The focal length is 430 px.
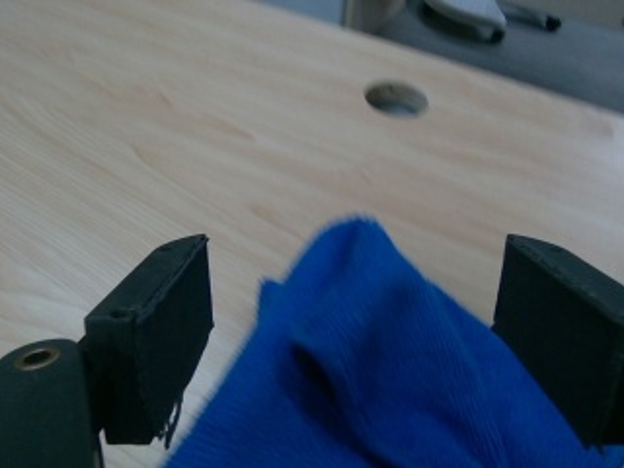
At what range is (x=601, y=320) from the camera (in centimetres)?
6.9

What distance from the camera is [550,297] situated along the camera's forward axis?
80 millimetres

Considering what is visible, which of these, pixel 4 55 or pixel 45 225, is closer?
pixel 45 225

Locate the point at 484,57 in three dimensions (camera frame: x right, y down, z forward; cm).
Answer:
(66.2, -67.6, 160.3)

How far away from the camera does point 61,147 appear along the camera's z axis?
0.268 meters

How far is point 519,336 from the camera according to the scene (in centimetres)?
9.1

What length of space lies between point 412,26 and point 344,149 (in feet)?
5.608

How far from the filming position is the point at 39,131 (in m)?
0.277

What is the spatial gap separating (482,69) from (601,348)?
1707mm

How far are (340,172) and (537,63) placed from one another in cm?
169.4

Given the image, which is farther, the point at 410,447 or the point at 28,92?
the point at 28,92

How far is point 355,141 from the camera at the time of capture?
0.952ft

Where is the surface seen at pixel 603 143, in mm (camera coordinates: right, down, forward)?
(216, -67, 308)

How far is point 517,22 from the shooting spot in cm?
182.1

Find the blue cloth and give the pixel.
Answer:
(394,351)

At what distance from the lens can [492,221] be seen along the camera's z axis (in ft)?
0.816

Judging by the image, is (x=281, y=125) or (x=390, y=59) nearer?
(x=281, y=125)

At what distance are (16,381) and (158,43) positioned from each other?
363 mm
